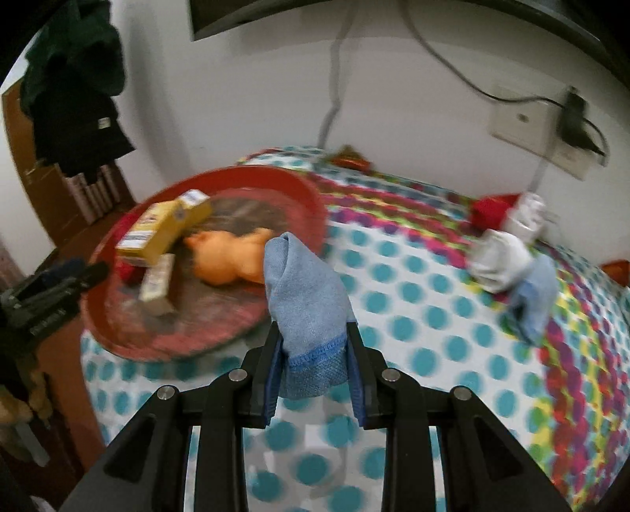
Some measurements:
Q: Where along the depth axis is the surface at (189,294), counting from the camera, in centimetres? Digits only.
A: 23.8
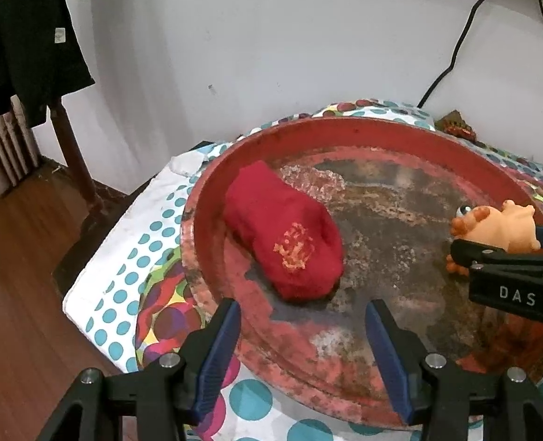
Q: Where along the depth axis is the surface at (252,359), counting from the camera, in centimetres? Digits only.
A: 12.2
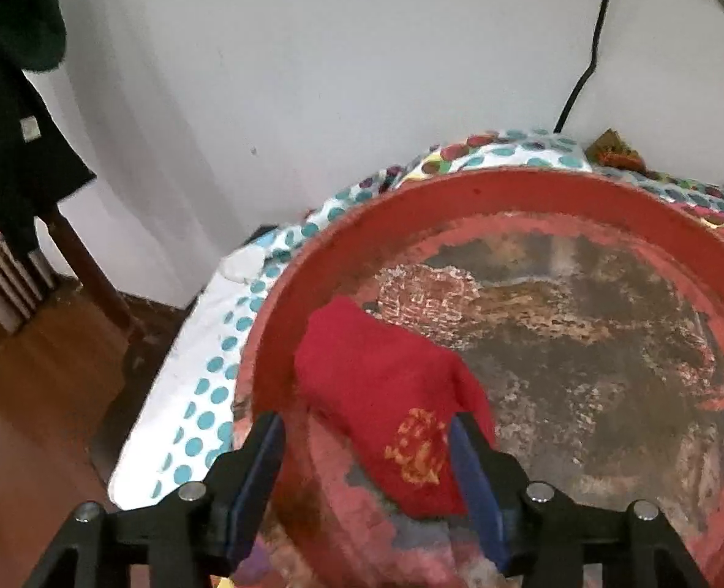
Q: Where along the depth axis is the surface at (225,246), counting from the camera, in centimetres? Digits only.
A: 80.0
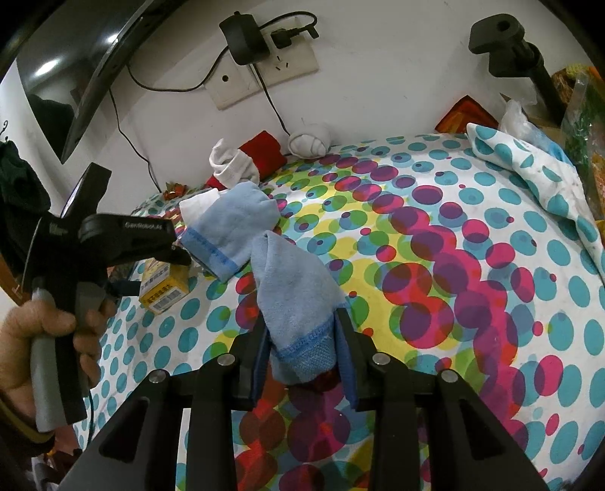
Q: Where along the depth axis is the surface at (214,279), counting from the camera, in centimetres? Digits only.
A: 21.5
